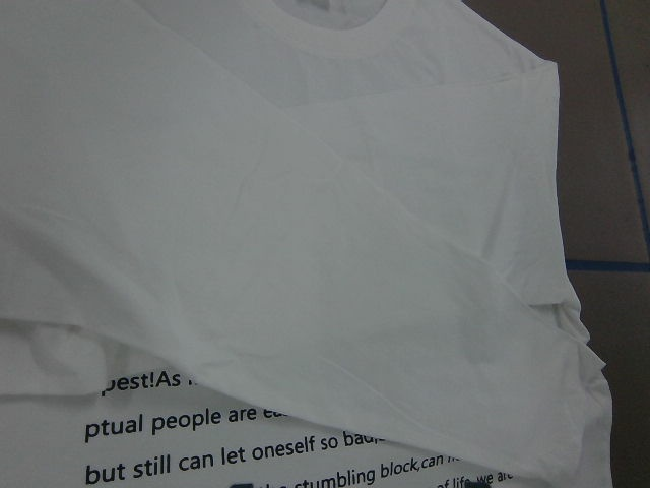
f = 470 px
> Do you think pixel (x=639, y=85) or pixel (x=401, y=145) is closer to the camera?
Pixel (x=401, y=145)
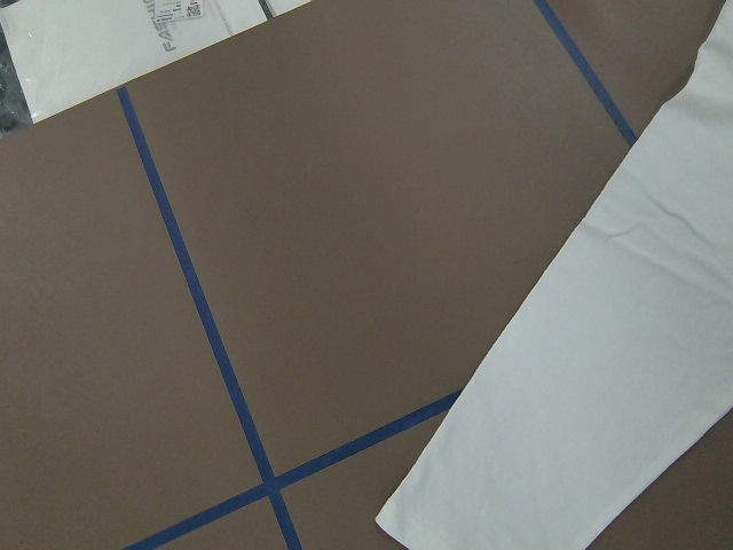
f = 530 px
> Do you think pixel (x=67, y=434) or pixel (x=302, y=53) is closer to the camera?
Pixel (x=67, y=434)
